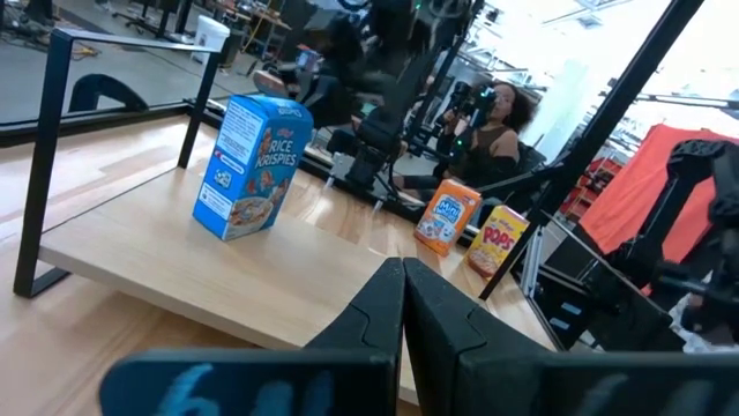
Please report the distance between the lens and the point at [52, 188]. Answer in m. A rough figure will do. 0.36 m
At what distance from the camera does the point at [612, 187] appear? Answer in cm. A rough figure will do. 341 cm
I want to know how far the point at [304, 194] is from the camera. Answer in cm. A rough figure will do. 64 cm
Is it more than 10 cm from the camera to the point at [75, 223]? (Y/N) Y
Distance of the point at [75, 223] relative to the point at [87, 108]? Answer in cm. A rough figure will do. 39 cm
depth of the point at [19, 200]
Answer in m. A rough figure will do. 0.32 m
